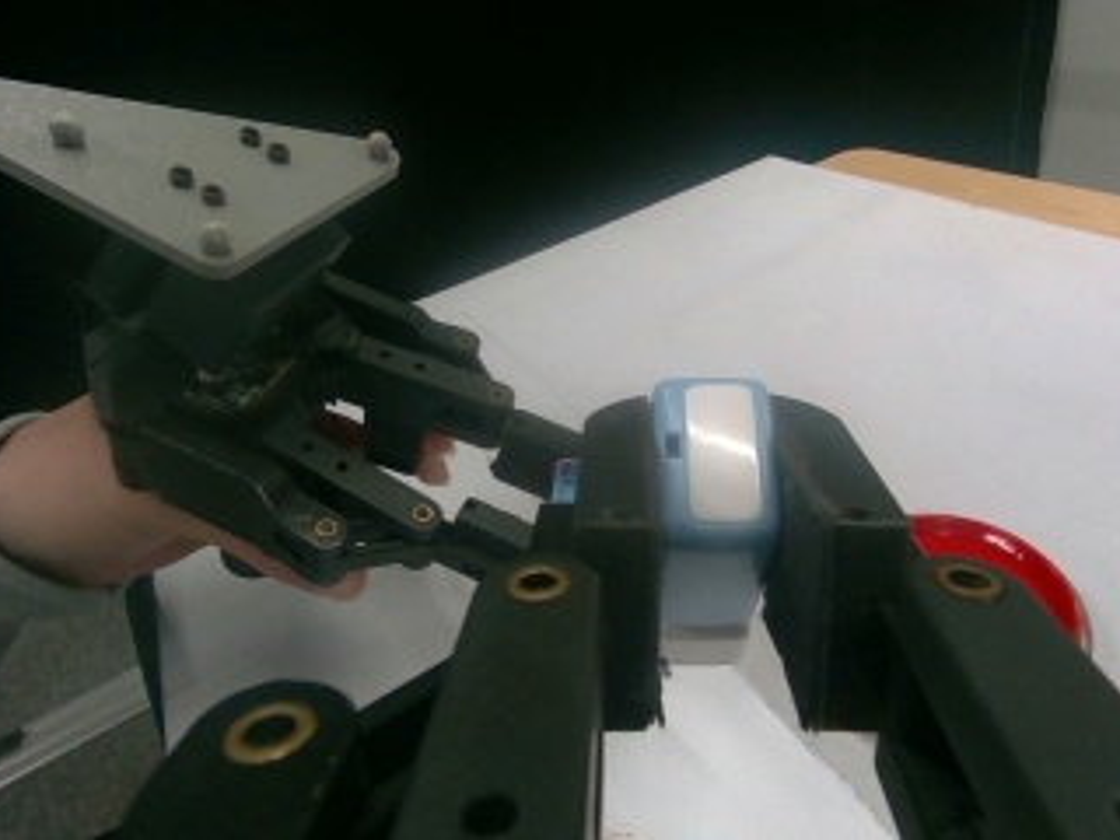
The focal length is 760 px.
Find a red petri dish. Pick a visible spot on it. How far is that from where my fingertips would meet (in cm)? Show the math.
Where the fingertips would meet: at (699, 463), depth ≈ 11.2 cm
Red petri dish: at (953, 533), depth ≈ 24.8 cm
Forward = object depth - fingertip depth = 24.8 - 11.2 = 13.6 cm
Right of the fingertips ≈ 9.4 cm
Down from the fingertips ≈ 3.1 cm
Straight-line distance = √(forward² + right² + down²) = √(13.6² + 9.4² + 3.1²) = 16.8 cm
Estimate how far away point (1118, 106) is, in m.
1.473
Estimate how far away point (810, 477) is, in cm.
8.1
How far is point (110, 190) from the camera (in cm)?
14.2
